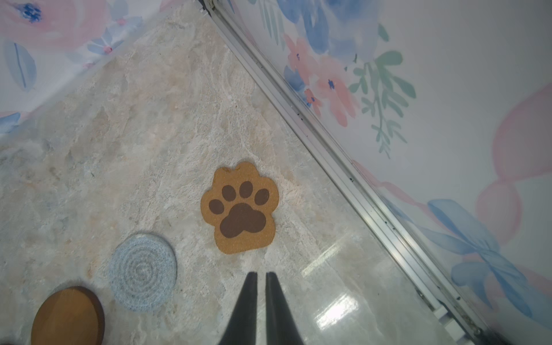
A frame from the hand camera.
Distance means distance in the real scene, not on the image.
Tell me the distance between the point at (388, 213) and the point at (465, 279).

0.107 m

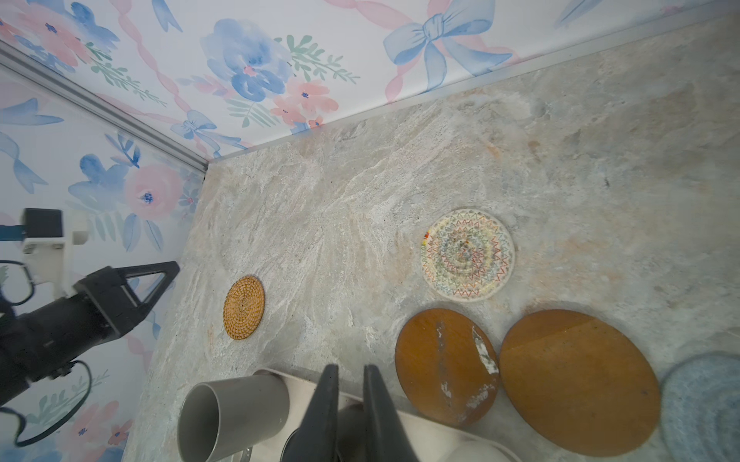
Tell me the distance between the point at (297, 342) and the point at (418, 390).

0.193 m

